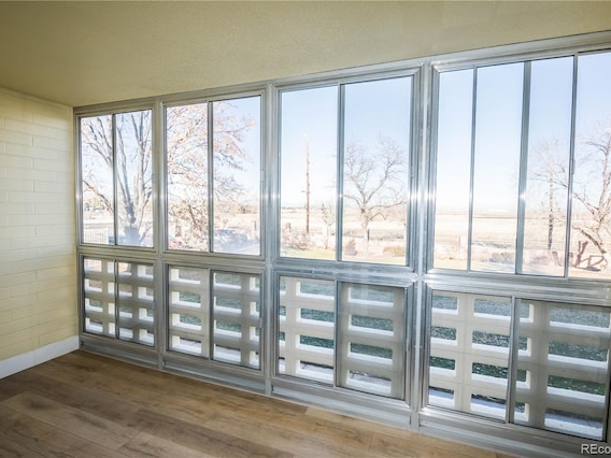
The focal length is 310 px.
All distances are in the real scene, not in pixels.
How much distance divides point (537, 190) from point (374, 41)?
143cm

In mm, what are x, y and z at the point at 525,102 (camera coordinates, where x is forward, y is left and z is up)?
(2038, -1431, 821)

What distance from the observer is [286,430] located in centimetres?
228

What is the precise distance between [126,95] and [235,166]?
4.29ft

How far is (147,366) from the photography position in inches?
126

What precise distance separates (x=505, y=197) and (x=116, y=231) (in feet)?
11.8

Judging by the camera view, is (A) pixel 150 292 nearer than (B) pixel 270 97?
No

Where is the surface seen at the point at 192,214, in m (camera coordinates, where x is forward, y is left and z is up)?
(3.02, 1.09, 0.14)

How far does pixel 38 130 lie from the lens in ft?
10.3

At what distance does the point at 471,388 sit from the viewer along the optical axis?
221cm

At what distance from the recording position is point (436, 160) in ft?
7.33

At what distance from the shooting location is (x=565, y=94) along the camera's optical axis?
1.97 metres

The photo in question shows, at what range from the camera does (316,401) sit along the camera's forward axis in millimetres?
2587

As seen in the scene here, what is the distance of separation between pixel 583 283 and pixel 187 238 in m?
3.08

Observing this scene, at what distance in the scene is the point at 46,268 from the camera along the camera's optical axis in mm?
3268

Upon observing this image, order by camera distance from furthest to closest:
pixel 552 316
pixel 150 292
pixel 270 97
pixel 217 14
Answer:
pixel 150 292 > pixel 270 97 > pixel 552 316 > pixel 217 14

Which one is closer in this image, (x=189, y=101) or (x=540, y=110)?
(x=540, y=110)

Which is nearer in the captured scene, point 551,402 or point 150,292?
point 551,402

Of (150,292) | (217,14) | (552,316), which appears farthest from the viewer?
(150,292)

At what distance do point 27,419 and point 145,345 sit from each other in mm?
994

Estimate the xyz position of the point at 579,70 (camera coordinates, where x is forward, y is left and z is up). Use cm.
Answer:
(193, -169, 98)

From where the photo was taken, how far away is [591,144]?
1.93m

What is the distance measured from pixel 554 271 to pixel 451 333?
0.77 meters
